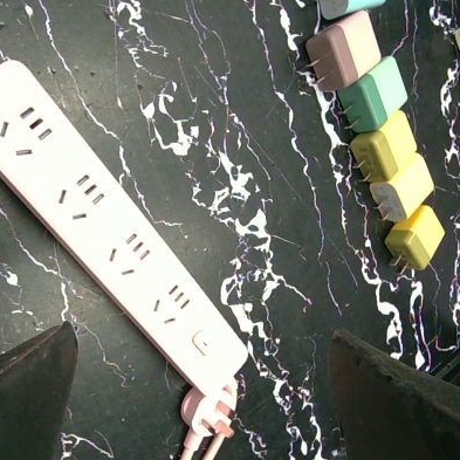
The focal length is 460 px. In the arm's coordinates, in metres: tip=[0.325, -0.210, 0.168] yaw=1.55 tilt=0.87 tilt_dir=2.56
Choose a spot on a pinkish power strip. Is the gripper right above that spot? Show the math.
Pinkish power strip: at (96, 221)
Spot straight below the gripper: (70, 272)
Gap right in the picture ~ 0.008 m
Gap up in the picture ~ 0.031 m
Picture right, in the arm's axes = (cos(yaw), sin(yaw)) = (cos(1.55), sin(1.55)) = (0.021, 1.000)
Picture up, in the arm's axes = (-sin(yaw), cos(yaw)) = (-1.000, 0.021)
Move = gap right * picture right + gap up * picture up = 0.008 * (0.021, 1.000) + 0.031 * (-1.000, 0.021) = (-0.031, 0.009) m
Target = tip + move = (0.325, -0.210) + (-0.031, 0.009) = (0.294, -0.201) m
Length of the move = sqrt((-0.031)**2 + 0.009**2) = 0.032 m
Lined up (within 0.02 m)? 0.032 >= 0.02, so no
